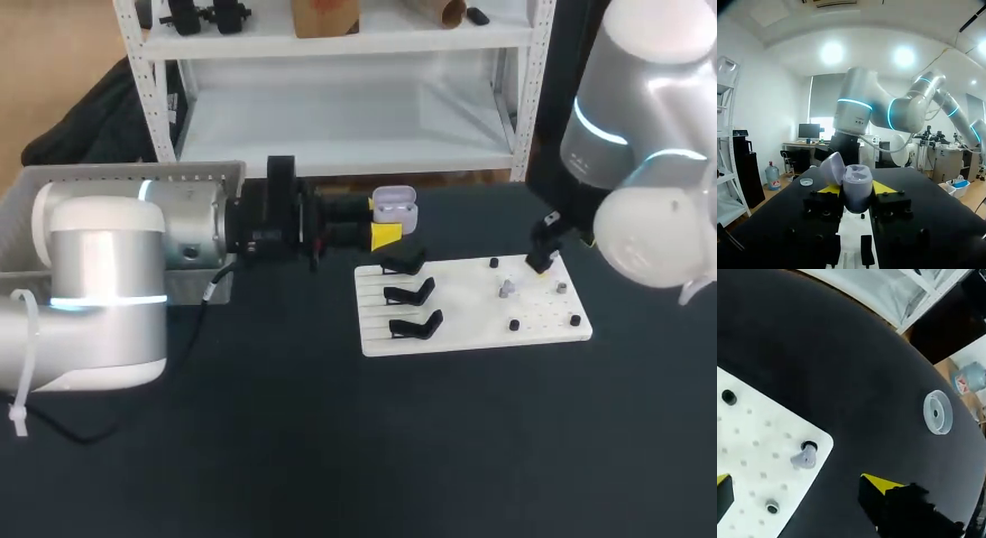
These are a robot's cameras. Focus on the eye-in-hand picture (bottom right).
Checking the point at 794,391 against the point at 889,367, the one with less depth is the point at 794,391.
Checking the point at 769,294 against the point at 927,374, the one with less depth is the point at 769,294.
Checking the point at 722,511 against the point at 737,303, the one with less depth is the point at 722,511.
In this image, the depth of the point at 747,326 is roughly 155 mm.
